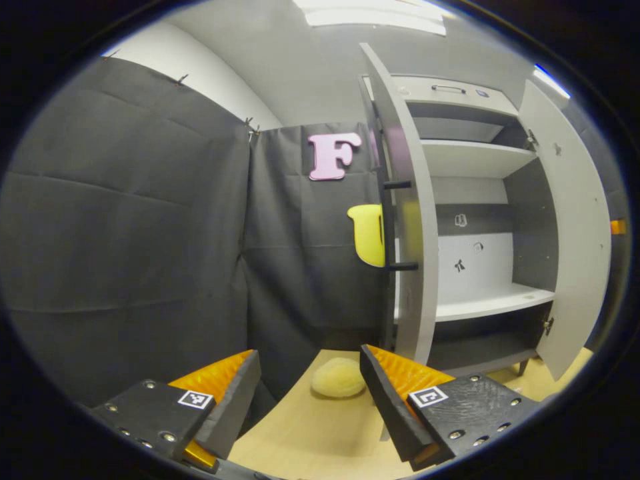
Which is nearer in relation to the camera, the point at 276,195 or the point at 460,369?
the point at 460,369

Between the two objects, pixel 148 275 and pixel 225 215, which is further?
pixel 225 215

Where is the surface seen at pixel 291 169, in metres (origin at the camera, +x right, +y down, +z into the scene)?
(-0.162, -0.457, 1.148)

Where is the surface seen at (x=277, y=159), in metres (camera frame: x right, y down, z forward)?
(-0.253, -0.554, 1.178)

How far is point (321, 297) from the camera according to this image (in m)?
1.01

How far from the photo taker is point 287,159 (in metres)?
1.17

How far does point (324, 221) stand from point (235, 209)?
47.0 centimetres

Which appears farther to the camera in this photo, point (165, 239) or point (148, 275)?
point (165, 239)

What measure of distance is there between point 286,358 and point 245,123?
5.580 ft

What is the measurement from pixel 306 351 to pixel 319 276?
0.49 m

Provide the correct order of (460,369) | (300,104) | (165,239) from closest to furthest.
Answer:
(460,369) < (165,239) < (300,104)

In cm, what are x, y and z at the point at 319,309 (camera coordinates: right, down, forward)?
(0.1, 39.1, 100.4)

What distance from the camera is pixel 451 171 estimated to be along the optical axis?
62.0cm

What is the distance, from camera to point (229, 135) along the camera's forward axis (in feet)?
3.37

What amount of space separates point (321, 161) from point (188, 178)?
71.9 centimetres

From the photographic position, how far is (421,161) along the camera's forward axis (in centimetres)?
19.7

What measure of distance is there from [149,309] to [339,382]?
71.0 cm

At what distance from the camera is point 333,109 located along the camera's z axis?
2.63 meters

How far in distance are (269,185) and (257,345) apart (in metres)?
1.02

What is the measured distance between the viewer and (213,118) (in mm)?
890

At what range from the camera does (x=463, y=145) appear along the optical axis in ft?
1.43

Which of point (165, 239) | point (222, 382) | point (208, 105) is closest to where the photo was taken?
point (222, 382)

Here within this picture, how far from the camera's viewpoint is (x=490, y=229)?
62.1 centimetres
